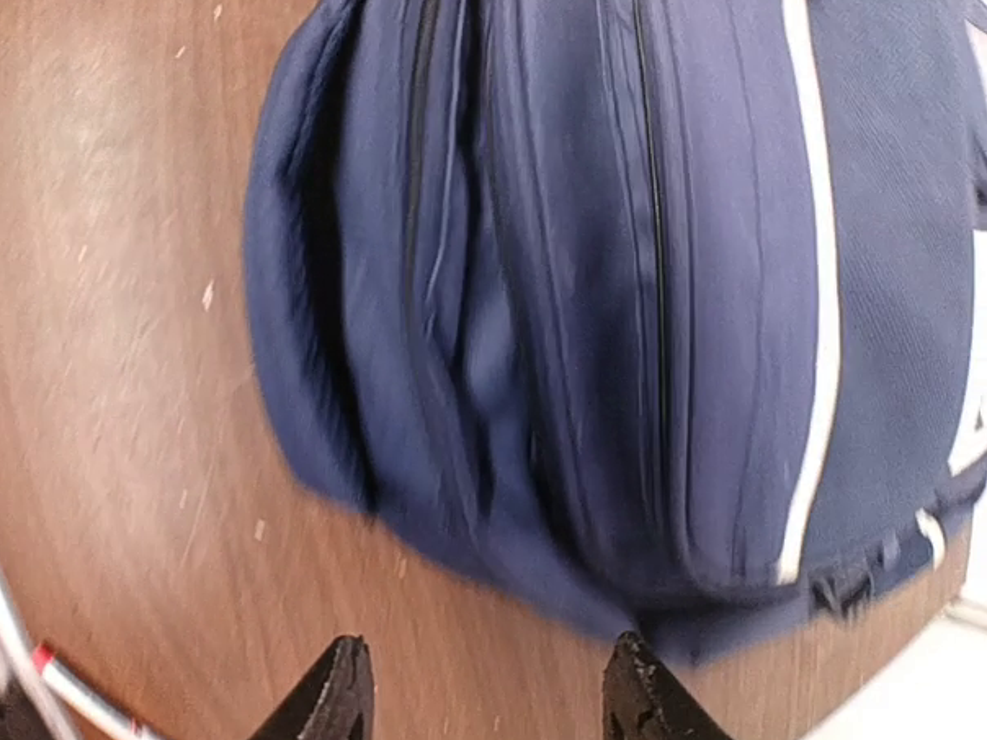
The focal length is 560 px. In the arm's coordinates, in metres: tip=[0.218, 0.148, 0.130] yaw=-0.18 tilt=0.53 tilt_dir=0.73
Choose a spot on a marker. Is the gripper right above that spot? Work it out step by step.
Marker: at (75, 695)
Spot straight below the gripper: (380, 508)
Offset right in the picture ≈ -0.140 m
Offset up in the picture ≈ -0.079 m
Picture right, in the arm's axes = (cos(yaw), sin(yaw)) = (cos(-0.18), sin(-0.18)) = (0.984, -0.179)
Picture up, in the arm's axes = (-sin(yaw), cos(yaw)) = (0.179, 0.984)
Move = offset right × picture right + offset up × picture up = -0.140 × (0.984, -0.179) + (-0.079) × (0.179, 0.984) = (-0.152, -0.053) m
Goal = tip + move = (0.218, 0.148) + (-0.152, -0.053) = (0.066, 0.095) m
Distance to move = √((-0.152)² + (-0.053)²) = 0.161 m
Lined up (within 0.02 m)? 0.161 ≥ 0.02, so no
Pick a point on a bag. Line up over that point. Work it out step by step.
Bag: at (610, 263)
Spot straight below the gripper: (380, 508)
Offset right in the picture ≈ 0.040 m
Offset up in the picture ≈ 0.078 m
Picture right, in the arm's axes = (cos(yaw), sin(yaw)) = (cos(-0.18), sin(-0.18)) = (0.984, -0.179)
Picture up, in the arm's axes = (-sin(yaw), cos(yaw)) = (0.179, 0.984)
Move = offset right × picture right + offset up × picture up = 0.040 × (0.984, -0.179) + 0.078 × (0.179, 0.984) = (0.053, 0.070) m
Goal = tip + move = (0.218, 0.148) + (0.053, 0.070) = (0.271, 0.218) m
Distance to move = √(0.053² + 0.070²) = 0.088 m
Lined up before the move (within 0.02 m)? 0.088 ≥ 0.02, so no
